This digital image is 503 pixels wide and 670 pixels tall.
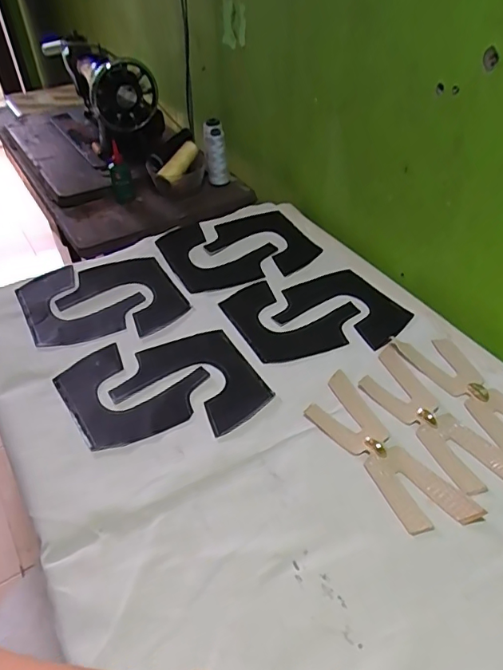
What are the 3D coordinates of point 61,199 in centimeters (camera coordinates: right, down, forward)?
(-38.7, -27.6, 101.5)

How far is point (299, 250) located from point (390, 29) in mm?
346

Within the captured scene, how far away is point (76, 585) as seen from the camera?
0.488 m

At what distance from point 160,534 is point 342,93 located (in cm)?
70.3

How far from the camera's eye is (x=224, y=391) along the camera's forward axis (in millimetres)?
660

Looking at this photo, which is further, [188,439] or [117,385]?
[117,385]

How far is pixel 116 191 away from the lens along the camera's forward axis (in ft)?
3.363

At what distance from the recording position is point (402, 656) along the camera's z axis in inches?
17.45

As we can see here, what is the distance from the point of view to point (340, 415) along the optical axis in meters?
0.620

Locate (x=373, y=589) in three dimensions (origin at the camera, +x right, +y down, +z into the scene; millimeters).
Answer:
(117, 244, 477)

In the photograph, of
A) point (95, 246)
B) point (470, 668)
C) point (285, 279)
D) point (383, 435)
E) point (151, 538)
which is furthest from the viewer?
point (95, 246)

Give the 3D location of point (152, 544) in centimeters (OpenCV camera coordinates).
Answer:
(-10.1, 21.6, 51.1)

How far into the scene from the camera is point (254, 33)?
2.957 ft

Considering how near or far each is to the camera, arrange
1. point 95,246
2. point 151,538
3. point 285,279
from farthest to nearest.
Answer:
point 95,246 → point 285,279 → point 151,538

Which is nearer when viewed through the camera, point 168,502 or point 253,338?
point 168,502

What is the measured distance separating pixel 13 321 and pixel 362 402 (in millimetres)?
532

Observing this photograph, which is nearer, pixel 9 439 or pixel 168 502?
pixel 168 502

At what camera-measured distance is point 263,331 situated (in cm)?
73.8

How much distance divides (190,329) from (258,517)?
31.3 cm

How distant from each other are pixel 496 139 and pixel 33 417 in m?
0.665

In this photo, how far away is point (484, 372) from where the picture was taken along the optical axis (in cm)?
66.3

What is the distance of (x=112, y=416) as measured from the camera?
2.096 ft

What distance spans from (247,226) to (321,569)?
0.615 m
